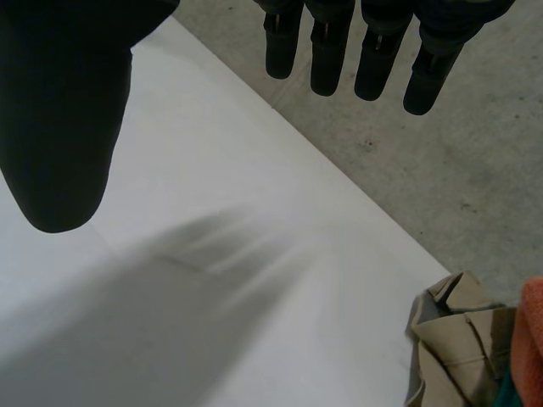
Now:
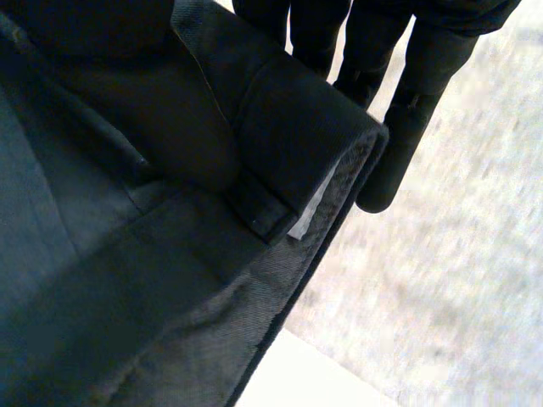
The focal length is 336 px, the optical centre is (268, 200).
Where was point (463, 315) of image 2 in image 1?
[496, 181]
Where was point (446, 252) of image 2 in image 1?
[501, 124]
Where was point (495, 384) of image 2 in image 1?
[502, 238]
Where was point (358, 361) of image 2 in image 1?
[394, 204]
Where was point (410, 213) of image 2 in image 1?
[479, 84]
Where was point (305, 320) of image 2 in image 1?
[359, 165]
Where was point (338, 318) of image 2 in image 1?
[388, 167]
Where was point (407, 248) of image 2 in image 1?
[466, 115]
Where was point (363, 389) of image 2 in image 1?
[393, 223]
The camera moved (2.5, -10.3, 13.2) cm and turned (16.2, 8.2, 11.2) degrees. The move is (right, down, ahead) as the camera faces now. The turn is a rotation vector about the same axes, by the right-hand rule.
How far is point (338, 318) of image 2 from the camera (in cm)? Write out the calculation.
Match in image 1: (388, 167)
Lens distortion: small
Corrected for the turn = (388, 167) rotated by (-16.2, -8.2, -11.2) degrees = (337, 244)
Disparity in y = 244 - 318 = -74 px
Pixels from centre = 244 - 200 = 44 px
Depth = (focal length * move down - pixels from centre * move ahead) / disparity = (336 * (-10.3) - 44 * 13.2) / (-74) = (-3460.8 - 580.8) / (-74) = -4041.6 / (-74) = 54.6 cm
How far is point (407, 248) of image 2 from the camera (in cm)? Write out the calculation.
Match in image 1: (466, 115)
Lens distortion: small
Corrected for the turn = (466, 115) rotated by (-16.2, -8.2, -11.2) degrees = (390, 185)
Disparity in y = 185 - 248 = -63 px
Pixels from centre = 185 - 200 = -15 px
Depth = (focal length * move down - pixels from centre * move ahead) / disparity = (336 * (-10.3) - (-15) * 13.2) / (-63) = (-3460.8 - (-198)) / (-63) = -3262.8 / (-63) = 51.8 cm
